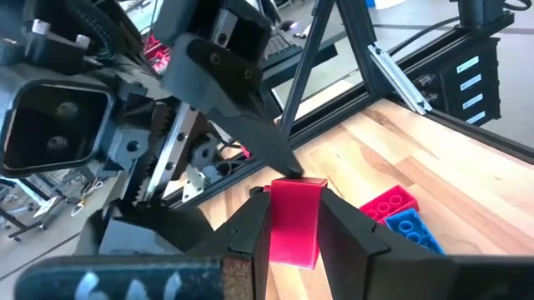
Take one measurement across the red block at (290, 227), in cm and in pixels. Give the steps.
True size ≈ 3.2 cm
Edge pixels: (287, 264), (296, 180)
Apparent size = √((296 - 287)² + (264 - 180)²) = 84 px
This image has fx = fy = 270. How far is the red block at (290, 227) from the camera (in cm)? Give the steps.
Depth = focal length × true size / apparent size = 270 × 3.2 / 84 = 10.3 cm
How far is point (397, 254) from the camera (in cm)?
5.7
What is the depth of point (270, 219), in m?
0.097
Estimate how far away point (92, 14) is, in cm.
16.2
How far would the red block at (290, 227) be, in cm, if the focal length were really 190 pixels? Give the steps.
Depth = focal length × true size / apparent size = 190 × 3.2 / 84 = 7.2 cm
